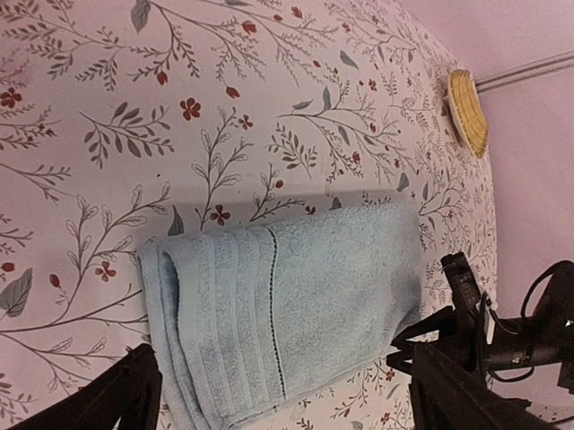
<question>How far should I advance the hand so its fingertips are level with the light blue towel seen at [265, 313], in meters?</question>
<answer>Roughly 0.094 m.</answer>
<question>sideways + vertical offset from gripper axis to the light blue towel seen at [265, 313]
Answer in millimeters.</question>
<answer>Left 14 mm, down 67 mm.</answer>
